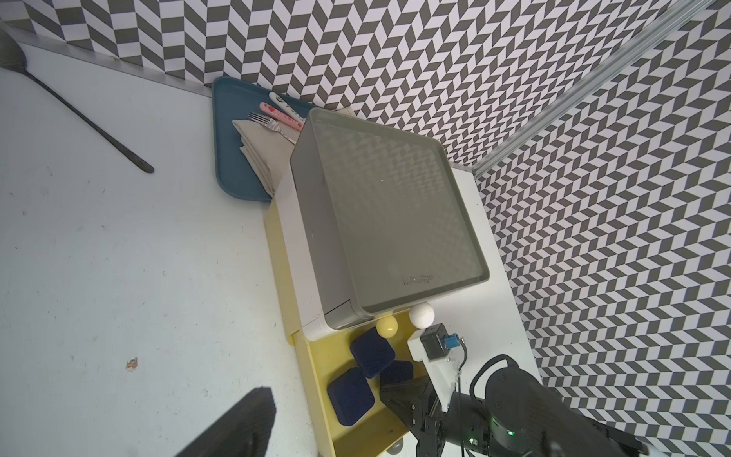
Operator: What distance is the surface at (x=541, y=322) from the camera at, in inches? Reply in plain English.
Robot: The distance between the lens and the surface at (x=541, y=322) is 29 in.
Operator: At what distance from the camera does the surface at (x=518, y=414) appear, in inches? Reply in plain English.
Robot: In camera coordinates, the surface at (x=518, y=414) has a depth of 9 in.
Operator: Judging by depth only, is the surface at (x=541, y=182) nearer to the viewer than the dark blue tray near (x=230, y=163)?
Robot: No.
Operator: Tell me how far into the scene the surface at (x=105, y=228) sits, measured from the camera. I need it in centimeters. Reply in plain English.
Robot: From the viewpoint of this photo, the surface at (x=105, y=228) is 33 cm away.
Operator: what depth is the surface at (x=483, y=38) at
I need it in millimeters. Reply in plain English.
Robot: The camera is separated from the surface at (x=483, y=38) by 516 mm.
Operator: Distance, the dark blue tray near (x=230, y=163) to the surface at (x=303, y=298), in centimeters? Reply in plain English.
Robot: Straight-line distance, the dark blue tray near (x=230, y=163) to the surface at (x=303, y=298): 25 cm.
